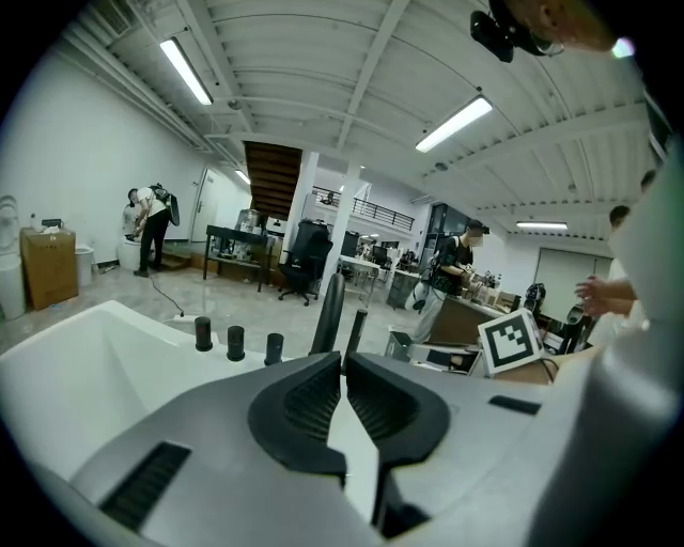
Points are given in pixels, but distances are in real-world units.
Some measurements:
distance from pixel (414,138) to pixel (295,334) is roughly 3.3 m
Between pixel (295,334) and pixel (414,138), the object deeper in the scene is pixel (414,138).
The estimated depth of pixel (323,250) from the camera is 2.7 m.
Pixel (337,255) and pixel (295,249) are 0.9 m apart.
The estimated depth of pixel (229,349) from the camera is 0.4 m.
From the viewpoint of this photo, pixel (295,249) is 3.2 m away.
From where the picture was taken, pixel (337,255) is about 3.0 m away.
